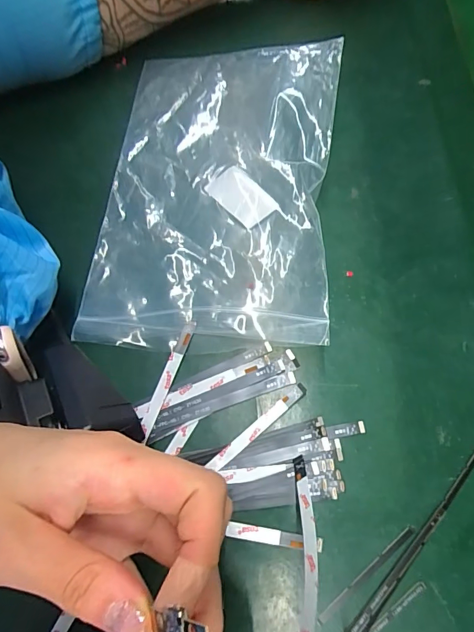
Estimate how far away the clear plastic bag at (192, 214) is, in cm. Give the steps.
Edges: (208, 55), (208, 352)
Real size ≈ 20.6 cm
Size in pixels = 352 - 55 = 297 px
Focal length ≈ 400 px
Depth = focal length · real size / size in pixels = 400 · 20.6 / 297 = 27.7 cm
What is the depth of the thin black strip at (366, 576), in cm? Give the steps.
Edges: (413, 528), (320, 622)
Real size ≈ 7.0 cm
Size in pixels = √((413 - 320)² + (622 - 528)²) = 132 px
Depth = focal length · real size / size in pixels = 400 · 7.0 / 132 = 21.2 cm
